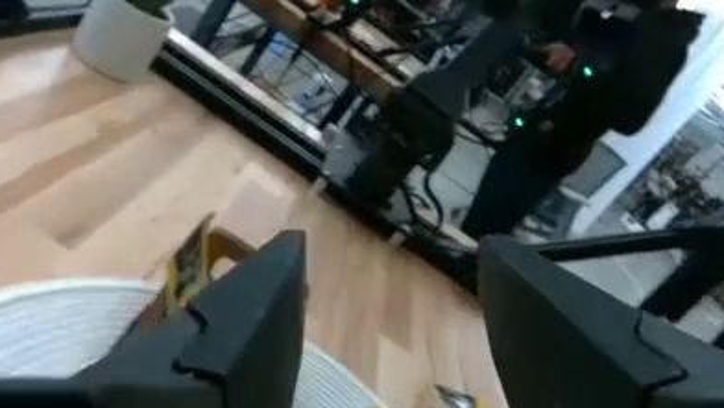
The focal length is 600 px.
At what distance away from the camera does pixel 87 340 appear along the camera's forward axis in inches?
12.45

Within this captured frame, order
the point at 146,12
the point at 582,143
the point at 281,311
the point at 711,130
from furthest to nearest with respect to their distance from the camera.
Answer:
the point at 711,130 → the point at 582,143 → the point at 146,12 → the point at 281,311

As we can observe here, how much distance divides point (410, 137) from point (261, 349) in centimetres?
60.6

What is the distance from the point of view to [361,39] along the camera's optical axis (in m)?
1.784

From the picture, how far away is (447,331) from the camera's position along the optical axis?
0.597 metres

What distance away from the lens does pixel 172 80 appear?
0.664m

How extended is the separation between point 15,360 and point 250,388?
0.267 metres

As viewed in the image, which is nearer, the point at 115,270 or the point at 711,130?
the point at 115,270

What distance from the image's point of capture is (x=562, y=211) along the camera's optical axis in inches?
143.64

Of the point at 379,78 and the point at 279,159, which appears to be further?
the point at 379,78

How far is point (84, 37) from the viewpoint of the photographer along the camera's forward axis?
0.559 m

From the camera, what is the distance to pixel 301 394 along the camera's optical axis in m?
0.387

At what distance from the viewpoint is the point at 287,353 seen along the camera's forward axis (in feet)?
0.284

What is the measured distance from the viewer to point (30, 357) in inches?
11.30

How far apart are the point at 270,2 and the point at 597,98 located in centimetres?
106.9

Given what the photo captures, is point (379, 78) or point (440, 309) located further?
point (379, 78)

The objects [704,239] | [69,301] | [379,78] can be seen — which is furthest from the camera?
[379,78]

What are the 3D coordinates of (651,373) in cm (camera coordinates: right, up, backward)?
(2.9, -1.7, -6.3)

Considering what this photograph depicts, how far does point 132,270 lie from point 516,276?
13.32 inches

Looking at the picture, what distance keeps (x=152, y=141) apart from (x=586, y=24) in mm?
371

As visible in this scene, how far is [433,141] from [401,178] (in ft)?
0.205

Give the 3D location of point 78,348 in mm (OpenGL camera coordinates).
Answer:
(-146, -74, -310)

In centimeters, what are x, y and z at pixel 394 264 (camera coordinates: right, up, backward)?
(3.4, -6.4, -64.5)
